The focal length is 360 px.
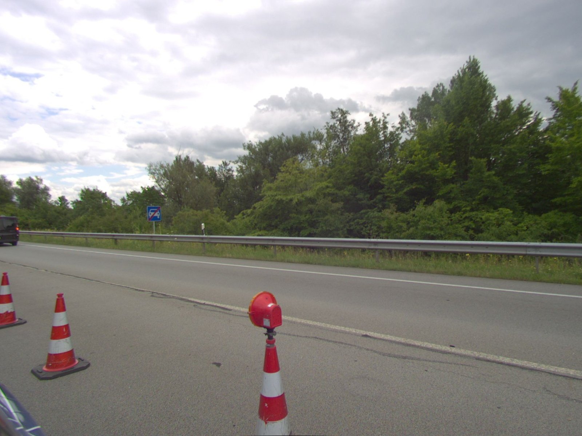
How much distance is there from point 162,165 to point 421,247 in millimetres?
40974

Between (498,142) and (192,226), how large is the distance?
17.1 metres

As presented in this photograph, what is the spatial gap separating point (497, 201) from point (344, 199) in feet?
22.2

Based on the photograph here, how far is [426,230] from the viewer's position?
1304cm

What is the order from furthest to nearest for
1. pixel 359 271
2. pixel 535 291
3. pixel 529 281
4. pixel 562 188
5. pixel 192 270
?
1. pixel 562 188
2. pixel 192 270
3. pixel 359 271
4. pixel 529 281
5. pixel 535 291

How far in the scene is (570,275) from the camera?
8052mm

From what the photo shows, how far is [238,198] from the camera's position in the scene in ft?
215

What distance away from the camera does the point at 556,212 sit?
1521cm

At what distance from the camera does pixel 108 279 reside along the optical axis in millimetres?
9462

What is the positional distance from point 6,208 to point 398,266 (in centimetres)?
7072

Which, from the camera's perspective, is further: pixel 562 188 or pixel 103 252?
pixel 103 252

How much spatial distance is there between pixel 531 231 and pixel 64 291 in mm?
14467

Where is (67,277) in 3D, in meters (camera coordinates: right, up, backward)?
(-6.24, -1.61, -10.15)

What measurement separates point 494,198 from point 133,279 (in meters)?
16.3

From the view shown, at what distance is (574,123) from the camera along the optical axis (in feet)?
44.2

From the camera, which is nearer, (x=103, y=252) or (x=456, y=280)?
(x=456, y=280)

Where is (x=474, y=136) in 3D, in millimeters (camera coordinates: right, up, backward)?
(8374, 3623, -16482)

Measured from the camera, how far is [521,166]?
47.7ft

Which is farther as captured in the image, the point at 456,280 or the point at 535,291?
the point at 456,280

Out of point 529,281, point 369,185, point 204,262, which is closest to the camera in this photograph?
point 529,281

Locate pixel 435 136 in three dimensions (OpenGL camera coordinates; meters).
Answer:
(6.16, 3.36, -15.45)

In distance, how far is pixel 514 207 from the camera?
14.3m

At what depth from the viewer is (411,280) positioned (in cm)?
823
